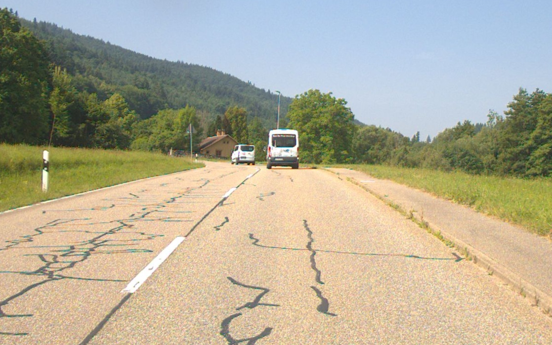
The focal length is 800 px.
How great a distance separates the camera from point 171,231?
12.3 meters

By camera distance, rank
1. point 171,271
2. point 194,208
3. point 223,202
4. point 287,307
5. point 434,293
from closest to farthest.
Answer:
point 287,307 → point 434,293 → point 171,271 → point 194,208 → point 223,202

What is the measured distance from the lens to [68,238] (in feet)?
37.5

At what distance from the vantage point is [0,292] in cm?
763

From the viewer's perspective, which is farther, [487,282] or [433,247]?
[433,247]

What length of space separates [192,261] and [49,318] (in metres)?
2.92

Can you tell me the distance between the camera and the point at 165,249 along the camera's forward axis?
33.9 feet

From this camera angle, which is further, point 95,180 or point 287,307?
point 95,180

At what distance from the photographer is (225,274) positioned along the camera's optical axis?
342 inches

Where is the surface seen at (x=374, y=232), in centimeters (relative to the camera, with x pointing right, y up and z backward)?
(151, -87, -1226)

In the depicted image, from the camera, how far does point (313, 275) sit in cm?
856

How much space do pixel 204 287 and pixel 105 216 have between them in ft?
23.8

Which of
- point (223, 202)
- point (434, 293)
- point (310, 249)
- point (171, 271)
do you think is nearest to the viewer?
point (434, 293)

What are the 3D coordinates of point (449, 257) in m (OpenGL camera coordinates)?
(2.15, -1.00, -9.88)

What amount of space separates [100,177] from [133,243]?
17.4m

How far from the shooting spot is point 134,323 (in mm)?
6517

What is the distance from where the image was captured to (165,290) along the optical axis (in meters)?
7.70

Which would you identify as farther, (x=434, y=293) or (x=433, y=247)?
(x=433, y=247)

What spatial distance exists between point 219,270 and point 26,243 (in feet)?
11.2

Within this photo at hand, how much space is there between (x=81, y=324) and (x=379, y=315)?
96.2 inches

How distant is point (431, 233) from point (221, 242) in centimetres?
332

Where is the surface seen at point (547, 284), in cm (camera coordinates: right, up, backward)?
(260, -102, -761)

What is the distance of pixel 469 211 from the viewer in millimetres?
14878
